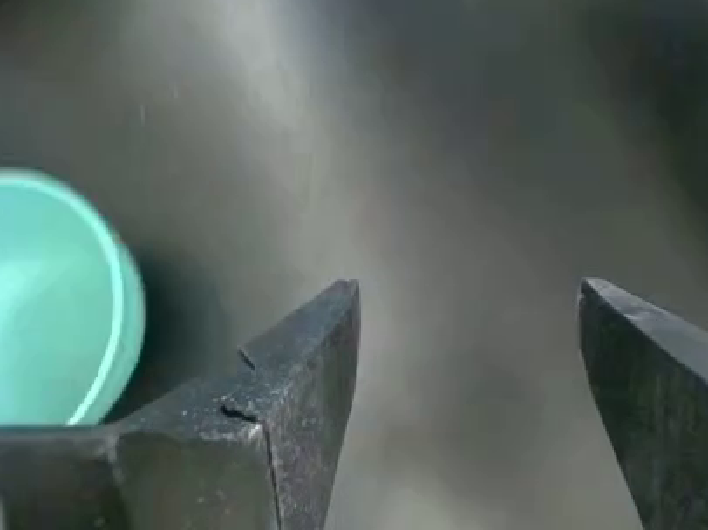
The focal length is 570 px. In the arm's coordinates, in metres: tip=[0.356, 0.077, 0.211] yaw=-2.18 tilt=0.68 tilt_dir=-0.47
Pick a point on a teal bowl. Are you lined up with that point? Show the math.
Teal bowl: at (11, 309)
Spot straight below the gripper: (495, 371)
Gap right in the picture: about -0.277 m
Gap up in the picture: about 0.034 m
Picture right, in the arm's axes = (cos(yaw), sin(yaw)) = (cos(-2.18), sin(-2.18)) = (-0.572, -0.820)
Picture up, in the arm's axes = (-sin(yaw), cos(yaw)) = (0.820, -0.572)
Move = gap right * picture right + gap up * picture up = -0.277 * (-0.572, -0.820) + 0.034 * (0.820, -0.572) = (0.186, 0.208) m
Target = tip + move = (0.356, 0.077) + (0.186, 0.208) = (0.542, 0.285) m
Length of the move = sqrt(0.186^2 + 0.208^2) = 0.279 m
Lined up (within 0.02 m)? 0.279 >= 0.02, so no
